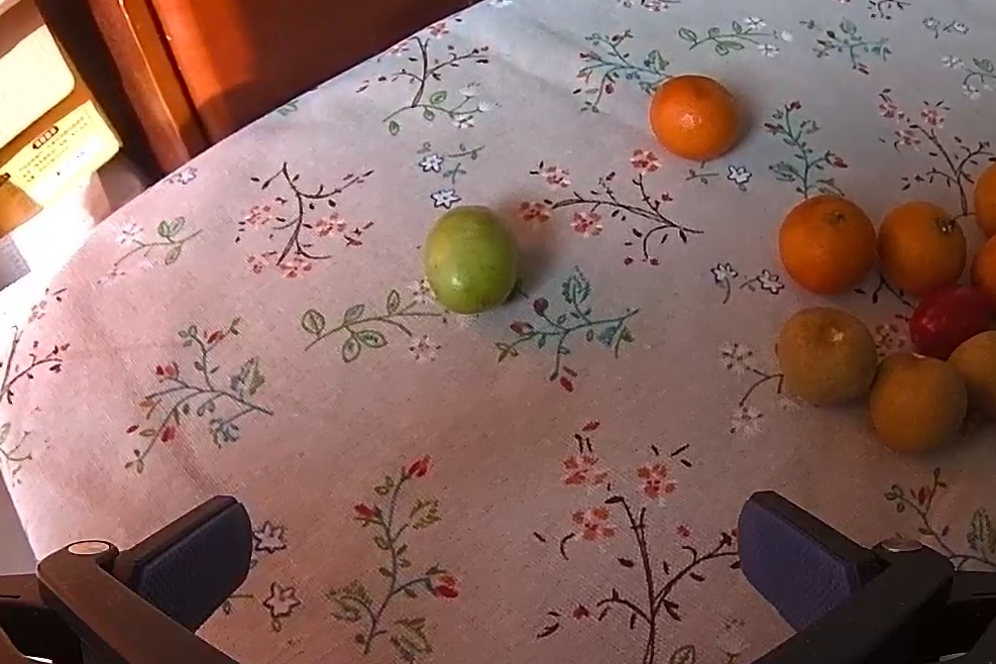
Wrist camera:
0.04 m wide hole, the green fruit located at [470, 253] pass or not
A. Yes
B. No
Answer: A. Yes
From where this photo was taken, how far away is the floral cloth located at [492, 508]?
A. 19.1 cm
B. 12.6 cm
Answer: A. 19.1 cm
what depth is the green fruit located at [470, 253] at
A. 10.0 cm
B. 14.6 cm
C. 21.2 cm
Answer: C. 21.2 cm
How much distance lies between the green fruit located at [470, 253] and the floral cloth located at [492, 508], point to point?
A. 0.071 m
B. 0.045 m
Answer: A. 0.071 m
